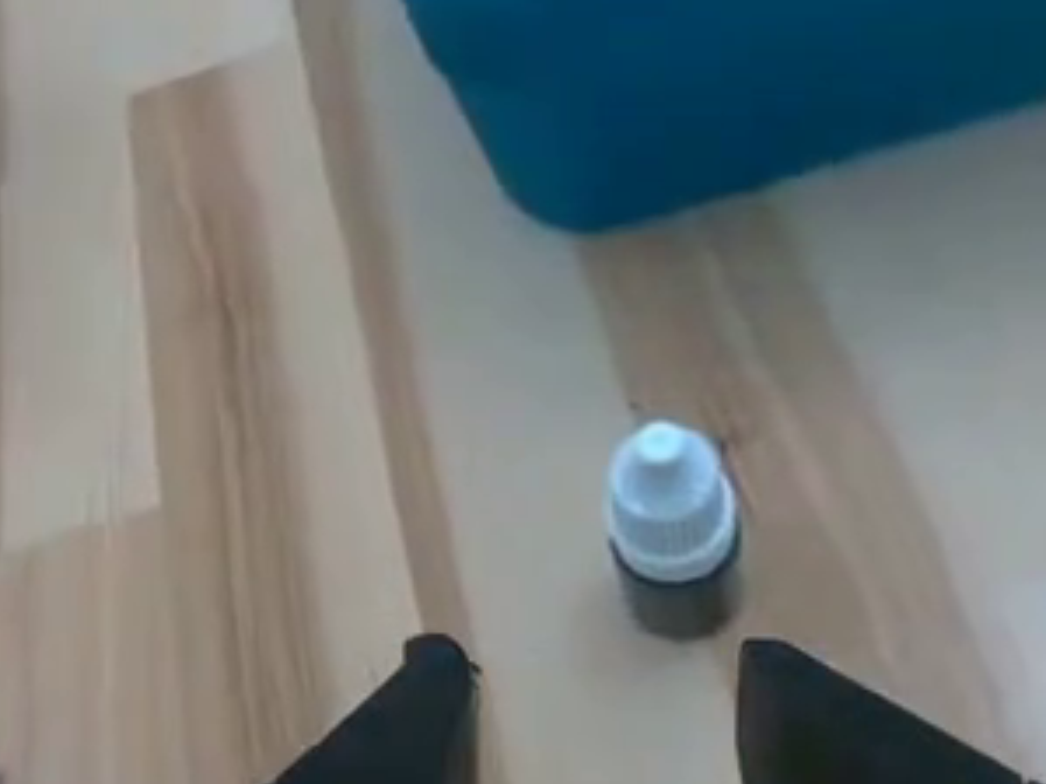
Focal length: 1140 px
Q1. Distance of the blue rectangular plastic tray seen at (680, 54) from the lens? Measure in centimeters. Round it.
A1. 18cm.

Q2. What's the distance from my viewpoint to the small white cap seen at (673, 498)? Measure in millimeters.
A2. 143mm.

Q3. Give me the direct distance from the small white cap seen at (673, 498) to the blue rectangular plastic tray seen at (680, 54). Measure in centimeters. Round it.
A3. 8cm.

